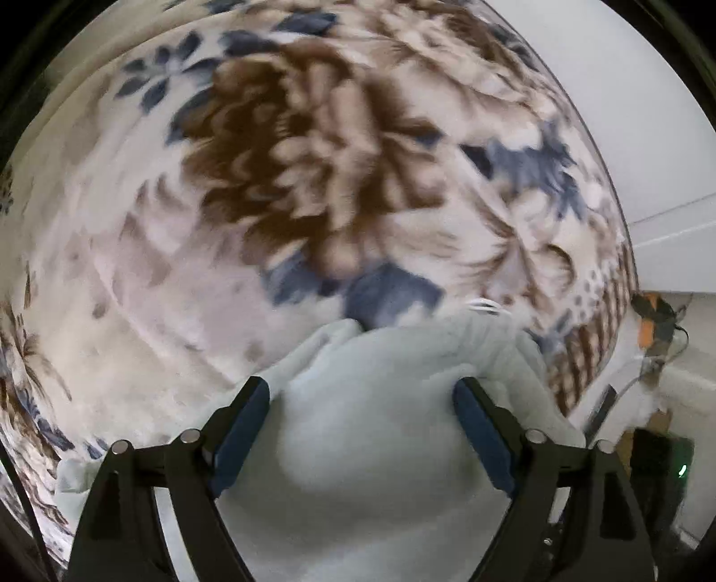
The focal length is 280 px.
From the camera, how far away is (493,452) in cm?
7.3

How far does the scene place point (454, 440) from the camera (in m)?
0.103

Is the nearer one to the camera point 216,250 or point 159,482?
point 159,482

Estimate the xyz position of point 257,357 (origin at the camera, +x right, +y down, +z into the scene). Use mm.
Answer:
(-55, 28, 138)

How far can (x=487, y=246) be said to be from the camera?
0.163m

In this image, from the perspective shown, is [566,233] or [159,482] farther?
[566,233]

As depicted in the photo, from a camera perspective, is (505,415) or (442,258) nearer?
(505,415)

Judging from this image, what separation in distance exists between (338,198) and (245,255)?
57 millimetres

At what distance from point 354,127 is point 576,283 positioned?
23.0 cm

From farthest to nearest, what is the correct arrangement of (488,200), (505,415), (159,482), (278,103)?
(488,200) > (278,103) > (505,415) > (159,482)

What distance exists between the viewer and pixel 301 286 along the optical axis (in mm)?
139

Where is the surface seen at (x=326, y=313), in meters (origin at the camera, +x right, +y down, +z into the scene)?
(-0.017, 0.005, 0.144)

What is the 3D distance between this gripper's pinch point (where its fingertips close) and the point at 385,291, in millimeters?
49

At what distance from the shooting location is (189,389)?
13.0cm

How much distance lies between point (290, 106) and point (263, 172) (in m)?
0.045

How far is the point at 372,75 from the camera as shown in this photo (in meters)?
0.130

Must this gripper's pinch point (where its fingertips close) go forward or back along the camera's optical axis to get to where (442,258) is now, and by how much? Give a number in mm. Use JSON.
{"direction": "forward", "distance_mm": 26}

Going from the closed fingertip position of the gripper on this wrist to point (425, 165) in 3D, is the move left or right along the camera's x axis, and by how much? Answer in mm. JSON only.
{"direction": "right", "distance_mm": 40}

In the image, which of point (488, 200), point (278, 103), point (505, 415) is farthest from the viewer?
point (488, 200)

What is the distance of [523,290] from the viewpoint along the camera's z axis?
17.7 cm

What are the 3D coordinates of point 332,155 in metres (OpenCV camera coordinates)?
(-0.015, -0.081, 0.133)

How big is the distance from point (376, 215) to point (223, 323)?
100 millimetres

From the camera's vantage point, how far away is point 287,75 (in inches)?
4.62

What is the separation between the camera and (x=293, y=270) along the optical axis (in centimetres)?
13.7

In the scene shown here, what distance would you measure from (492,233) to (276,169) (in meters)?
0.140

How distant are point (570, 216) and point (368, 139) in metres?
0.195

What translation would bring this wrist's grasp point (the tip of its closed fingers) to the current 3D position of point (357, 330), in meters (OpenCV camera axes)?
(-0.001, -0.021, 0.013)
